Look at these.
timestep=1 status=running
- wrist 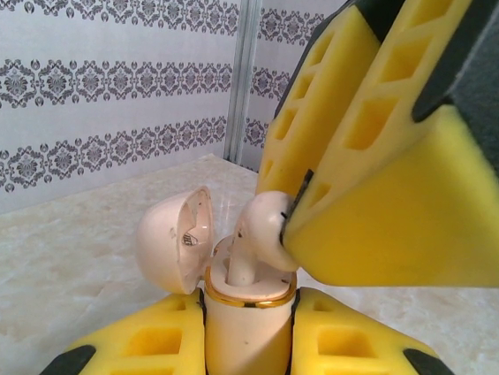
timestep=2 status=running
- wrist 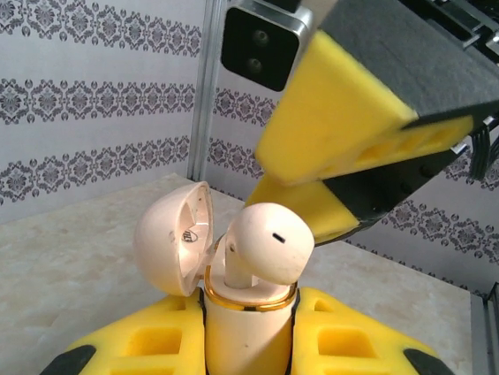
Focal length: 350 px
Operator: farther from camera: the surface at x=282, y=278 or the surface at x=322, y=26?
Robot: The surface at x=322, y=26
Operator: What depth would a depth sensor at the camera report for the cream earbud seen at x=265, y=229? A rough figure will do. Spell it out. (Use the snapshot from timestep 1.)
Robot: Seven centimetres
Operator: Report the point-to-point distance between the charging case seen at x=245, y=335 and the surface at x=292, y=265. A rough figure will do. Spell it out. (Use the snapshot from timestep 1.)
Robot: Two centimetres
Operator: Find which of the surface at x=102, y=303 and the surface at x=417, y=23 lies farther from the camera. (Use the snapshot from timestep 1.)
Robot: The surface at x=102, y=303
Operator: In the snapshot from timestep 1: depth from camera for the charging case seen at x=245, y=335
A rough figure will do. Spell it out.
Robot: Eight centimetres
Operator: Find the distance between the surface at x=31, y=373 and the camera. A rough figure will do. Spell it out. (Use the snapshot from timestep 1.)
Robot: Thirty-two centimetres
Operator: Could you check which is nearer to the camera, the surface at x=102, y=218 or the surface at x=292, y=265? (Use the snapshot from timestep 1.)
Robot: The surface at x=292, y=265
